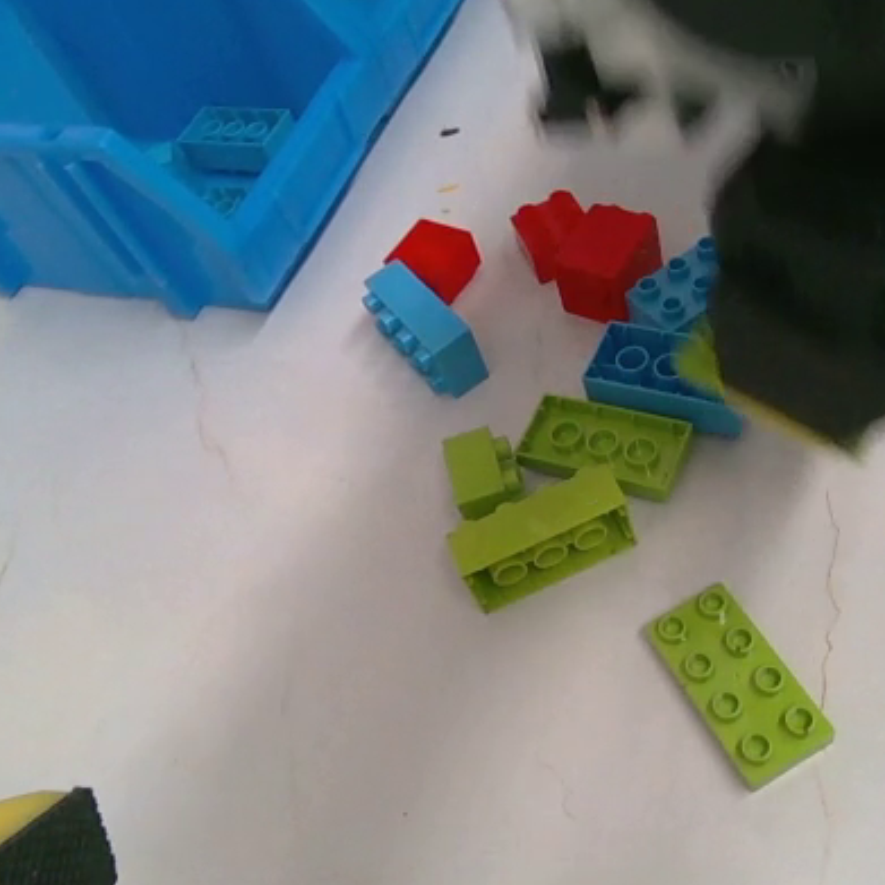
Question: What lateral correction lines the TCP up with the blue toy brick at pixel (428, 327)? No need to be exact. Use a full sentence.
Answer: Centering the tool tip on the blue toy brick at pixel (428, 327) calls for a sideways translation of 0.04 metres left.

Question: Where does the small cube at pixel (476, 467) sit laterally compared with the fingertips? No need to be exact. Use a full sentence.
Answer: With respect to the gripper tips, the lateral displacement of the small cube at pixel (476, 467) is 0.02 metres left.

Question: Does the TCP fall short of the small cube at pixel (476, 467) after 0.1 metres along its heading? Yes or no?
Answer: yes

Question: Say how far the tool tip is from the chunky brick at pixel (542, 539). No need to be exact. Use a full sentence.
Answer: The straight-line distance between the gripper tips and the chunky brick at pixel (542, 539) is 0.22 metres.

Question: By how much should the gripper move forward to bring its tips level with the blue toy brick at pixel (428, 327)? No need to be exact. Use a full sentence.
Answer: Along the gripper's pointing direction, the blue toy brick at pixel (428, 327) lies ahead of the fingertips by 0.30 metres.

